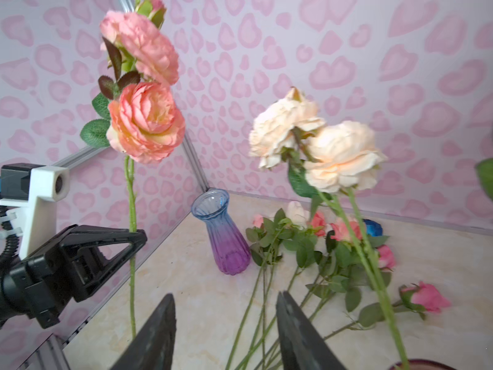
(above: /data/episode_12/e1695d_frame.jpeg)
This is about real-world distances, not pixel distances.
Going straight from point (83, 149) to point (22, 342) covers 54.1 cm.
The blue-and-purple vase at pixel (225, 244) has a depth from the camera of 53.1 cm.
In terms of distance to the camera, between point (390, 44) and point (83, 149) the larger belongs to point (83, 149).
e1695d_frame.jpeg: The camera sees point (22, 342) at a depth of 51.7 cm.
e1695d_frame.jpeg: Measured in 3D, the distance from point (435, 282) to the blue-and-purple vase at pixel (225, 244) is 44.7 cm.
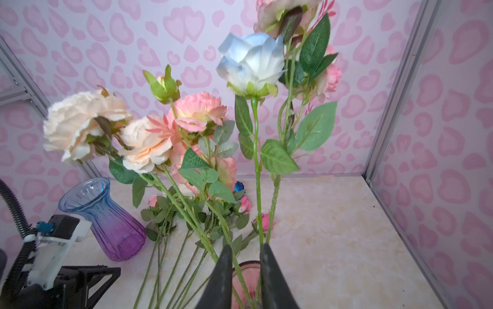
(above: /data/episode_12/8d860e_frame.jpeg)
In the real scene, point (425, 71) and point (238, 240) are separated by 63.3 cm, point to point.
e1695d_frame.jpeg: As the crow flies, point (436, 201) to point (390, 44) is 37.1 cm.
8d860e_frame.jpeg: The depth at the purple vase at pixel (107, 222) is 42.9 cm.
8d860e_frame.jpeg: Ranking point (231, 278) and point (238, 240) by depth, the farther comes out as point (238, 240).
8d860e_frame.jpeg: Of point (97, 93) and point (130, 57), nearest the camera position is point (97, 93).
